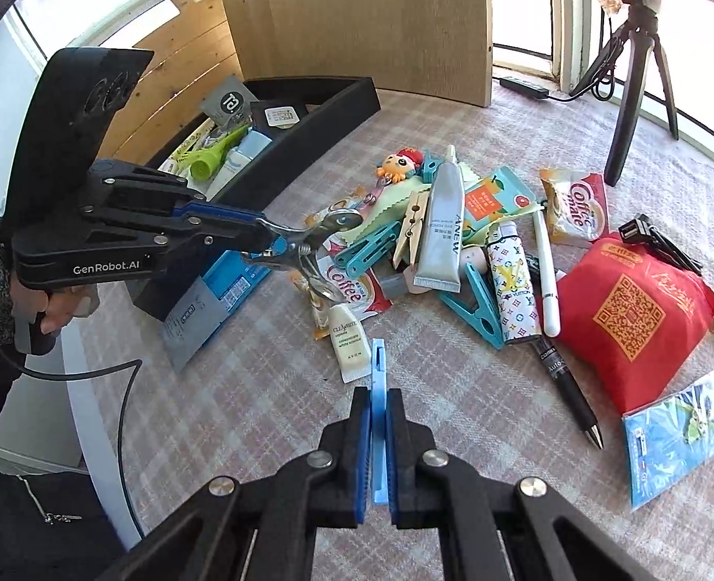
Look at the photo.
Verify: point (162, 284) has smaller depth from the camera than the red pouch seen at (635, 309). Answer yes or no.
no
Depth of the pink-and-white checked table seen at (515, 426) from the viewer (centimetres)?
roughly 15.6 centimetres
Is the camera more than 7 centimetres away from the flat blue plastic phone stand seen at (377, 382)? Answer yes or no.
yes
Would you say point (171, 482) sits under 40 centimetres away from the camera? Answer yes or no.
yes
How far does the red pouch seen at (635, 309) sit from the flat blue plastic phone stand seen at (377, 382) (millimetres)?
roughly 145 millimetres
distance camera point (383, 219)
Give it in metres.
roughly 0.229 metres
